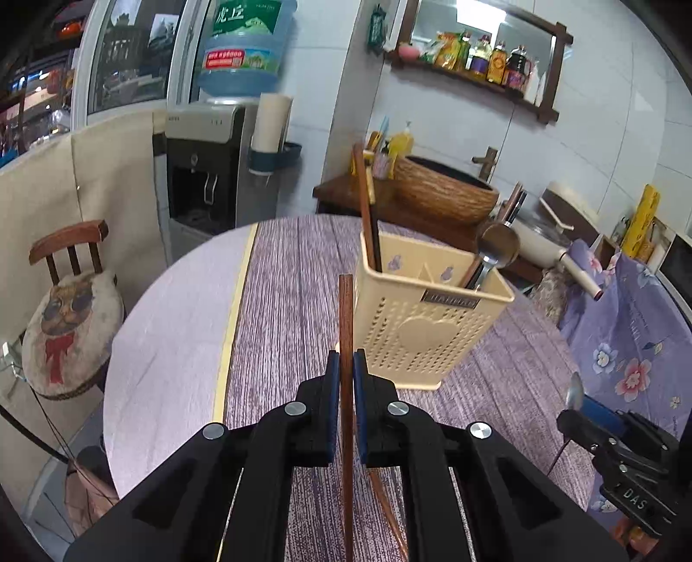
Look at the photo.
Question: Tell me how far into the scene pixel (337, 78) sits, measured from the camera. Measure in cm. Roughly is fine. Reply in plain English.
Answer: From where the picture was taken, pixel (337, 78) is about 63 cm away.

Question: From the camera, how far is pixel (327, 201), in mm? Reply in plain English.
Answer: Pixel (327, 201) appears at a camera distance of 814 mm.

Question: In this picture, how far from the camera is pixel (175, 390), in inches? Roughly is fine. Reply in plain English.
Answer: Pixel (175, 390) is at a depth of 9 in.

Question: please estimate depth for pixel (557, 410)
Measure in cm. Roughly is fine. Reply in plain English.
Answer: The depth of pixel (557, 410) is 29 cm.

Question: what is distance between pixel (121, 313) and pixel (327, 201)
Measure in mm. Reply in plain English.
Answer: The direct distance between pixel (121, 313) and pixel (327, 201) works out to 667 mm.

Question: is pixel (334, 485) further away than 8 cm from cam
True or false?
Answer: true

